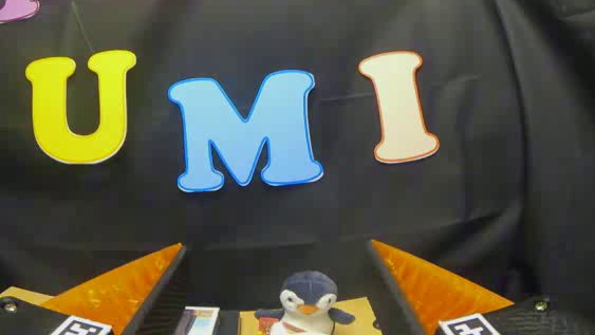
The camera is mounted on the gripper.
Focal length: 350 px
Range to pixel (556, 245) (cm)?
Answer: 59.2 centimeters or so.
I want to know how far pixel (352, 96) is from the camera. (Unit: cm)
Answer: Around 77.1 centimeters.
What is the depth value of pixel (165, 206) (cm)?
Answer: Looks like 77.1 centimeters.
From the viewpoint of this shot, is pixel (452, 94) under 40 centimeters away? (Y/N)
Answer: N
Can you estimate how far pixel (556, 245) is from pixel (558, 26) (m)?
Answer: The distance is about 0.541 meters.
